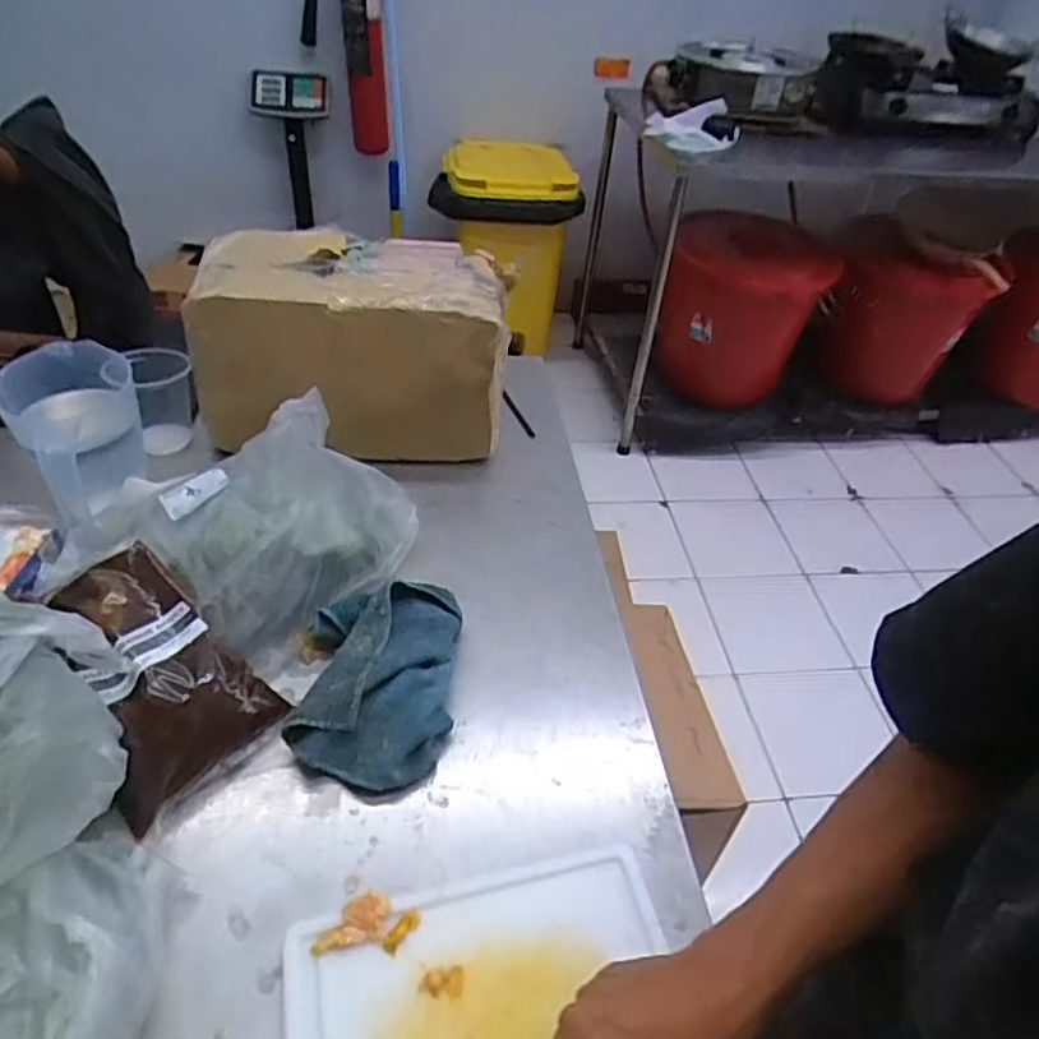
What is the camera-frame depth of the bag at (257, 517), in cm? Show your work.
Edge pixels: (55, 566), (415, 510)
Real size across the line of sight: about 35.1 cm
Size in the image = sqrt((415 - 55)^2 + (566 - 510)^2) = 364 px
Focal length: about 750 px
Depth = focal length * real size / size in the image = 750 * 35.1 / 364 = 72.3 cm
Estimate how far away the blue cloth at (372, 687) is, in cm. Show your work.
Edge pixels: (389, 583), (389, 795)
Real size across the line of sight: about 18.0 cm
Size in the image = 795 - 583 = 212 px
Depth = focal length * real size / size in the image = 750 * 18.0 / 212 = 63.7 cm
